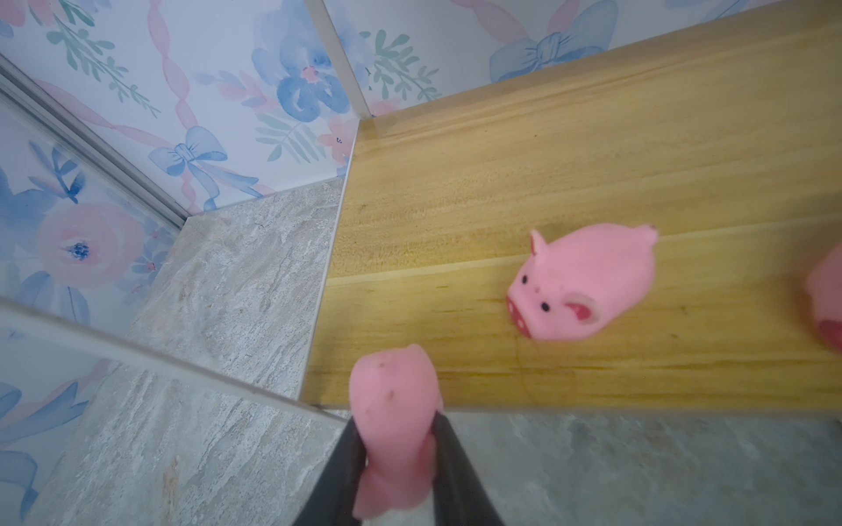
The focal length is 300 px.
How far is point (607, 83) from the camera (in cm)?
17.1
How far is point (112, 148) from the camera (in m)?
0.498
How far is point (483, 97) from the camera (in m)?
0.202
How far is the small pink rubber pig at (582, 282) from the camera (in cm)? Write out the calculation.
True span ≈ 3.4 cm
Opposite edges: (582, 228), (582, 338)
Apparent span = 338 - 228 = 110 px
Depth = focal length * true span / apparent span = 300 * 3.4 / 110 = 9.3 cm
